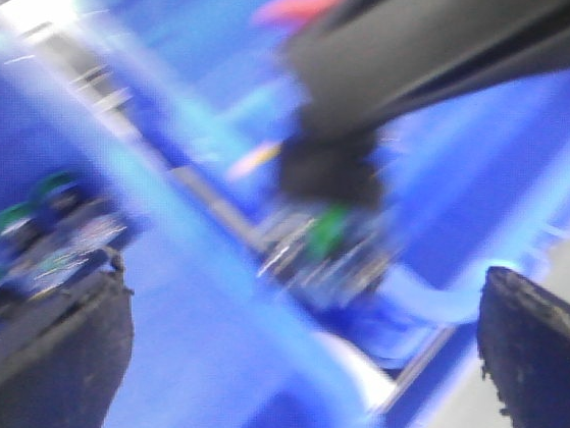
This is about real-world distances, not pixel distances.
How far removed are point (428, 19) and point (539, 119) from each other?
1.470ft

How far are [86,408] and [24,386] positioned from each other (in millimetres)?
21

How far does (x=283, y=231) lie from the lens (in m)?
0.15

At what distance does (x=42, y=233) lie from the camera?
391 mm

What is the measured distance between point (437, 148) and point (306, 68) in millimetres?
389

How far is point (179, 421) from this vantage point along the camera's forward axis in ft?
1.20

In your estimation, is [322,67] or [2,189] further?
[2,189]

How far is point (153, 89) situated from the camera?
0.934 feet

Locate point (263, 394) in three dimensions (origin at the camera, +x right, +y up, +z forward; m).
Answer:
(-0.015, -0.132, 0.377)

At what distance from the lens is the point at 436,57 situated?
3.54 inches

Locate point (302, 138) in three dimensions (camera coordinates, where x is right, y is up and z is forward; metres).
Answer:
(0.004, 0.018, 0.118)

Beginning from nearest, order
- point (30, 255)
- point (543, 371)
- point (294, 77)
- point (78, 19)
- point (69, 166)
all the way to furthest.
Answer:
point (543, 371) → point (294, 77) → point (78, 19) → point (30, 255) → point (69, 166)

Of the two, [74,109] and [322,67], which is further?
[74,109]

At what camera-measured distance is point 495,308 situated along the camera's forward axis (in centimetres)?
9.4

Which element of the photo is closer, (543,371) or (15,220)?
(543,371)

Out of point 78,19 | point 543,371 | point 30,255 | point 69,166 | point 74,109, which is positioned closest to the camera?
point 543,371

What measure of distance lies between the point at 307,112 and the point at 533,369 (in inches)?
2.52

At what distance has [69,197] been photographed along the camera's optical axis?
403 millimetres

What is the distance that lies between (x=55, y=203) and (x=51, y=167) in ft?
0.10

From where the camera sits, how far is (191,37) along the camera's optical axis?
425 mm

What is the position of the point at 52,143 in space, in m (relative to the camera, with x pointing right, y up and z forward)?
(-0.180, 0.055, 0.393)

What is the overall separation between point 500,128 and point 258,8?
10.14 inches

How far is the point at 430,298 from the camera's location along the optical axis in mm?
256
